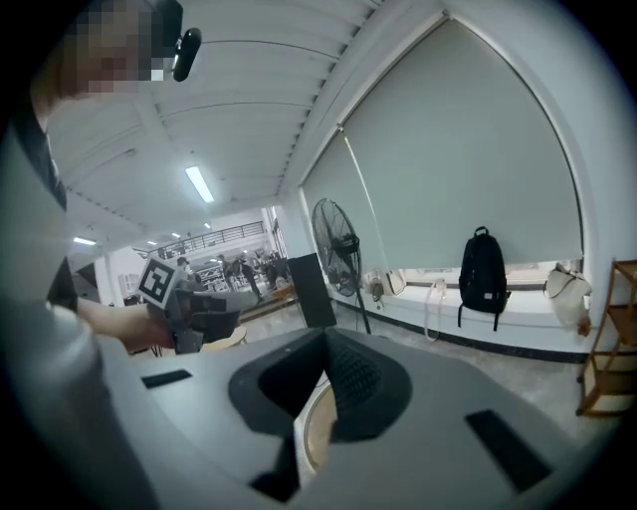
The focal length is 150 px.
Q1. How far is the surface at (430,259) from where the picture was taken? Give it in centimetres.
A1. 117.6 centimetres

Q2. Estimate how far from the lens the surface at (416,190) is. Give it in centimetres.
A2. 112.9 centimetres

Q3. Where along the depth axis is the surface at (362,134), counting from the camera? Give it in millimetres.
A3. 1419 millimetres

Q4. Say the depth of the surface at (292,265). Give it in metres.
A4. 1.808 metres

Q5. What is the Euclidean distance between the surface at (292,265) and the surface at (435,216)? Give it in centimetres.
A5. 158.0 centimetres

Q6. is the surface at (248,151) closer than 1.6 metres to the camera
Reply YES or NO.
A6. NO

